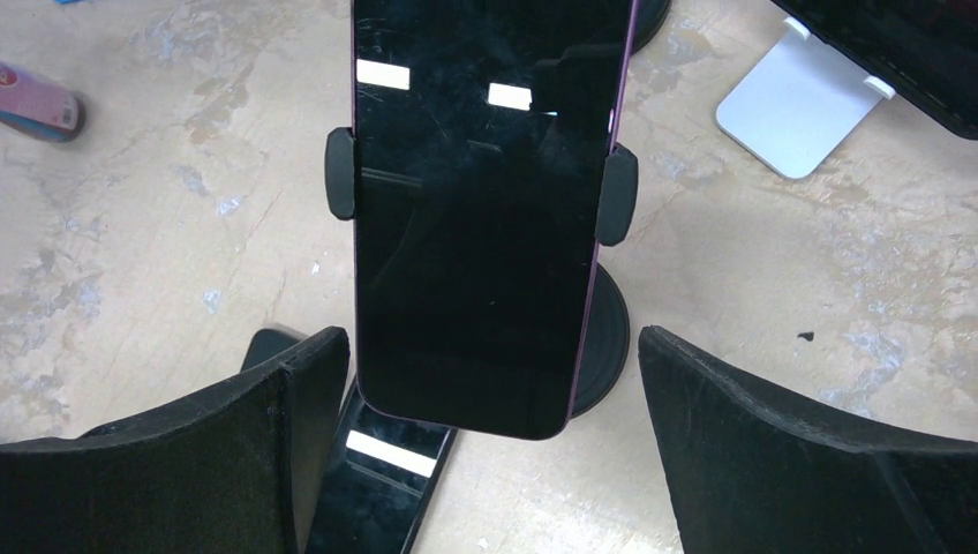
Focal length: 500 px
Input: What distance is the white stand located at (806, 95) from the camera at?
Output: I'd estimate 29.2 cm.
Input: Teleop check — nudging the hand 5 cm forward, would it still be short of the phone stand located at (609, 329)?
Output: yes
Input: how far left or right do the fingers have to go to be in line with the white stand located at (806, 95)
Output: My estimate is 18.3 cm right.
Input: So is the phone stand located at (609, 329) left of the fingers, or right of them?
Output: Should be right.
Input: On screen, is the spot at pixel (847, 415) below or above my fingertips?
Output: The spot at pixel (847, 415) appears below the fingertips in the picture.
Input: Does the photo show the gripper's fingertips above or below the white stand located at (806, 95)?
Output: In the photo, the gripper's fingertips are below the white stand located at (806, 95).
